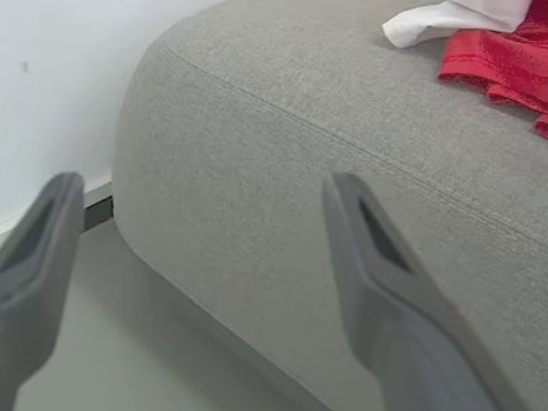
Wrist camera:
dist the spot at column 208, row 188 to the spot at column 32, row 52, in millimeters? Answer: approx 244 mm
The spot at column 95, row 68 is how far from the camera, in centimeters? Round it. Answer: Looks like 65 cm.
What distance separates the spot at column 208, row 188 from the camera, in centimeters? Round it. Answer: Somewhere near 49 cm.
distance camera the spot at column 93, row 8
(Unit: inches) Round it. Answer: I'd estimate 24 in.
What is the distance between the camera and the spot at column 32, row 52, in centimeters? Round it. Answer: 57 cm or so.
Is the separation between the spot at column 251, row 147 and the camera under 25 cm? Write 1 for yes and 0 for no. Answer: 0
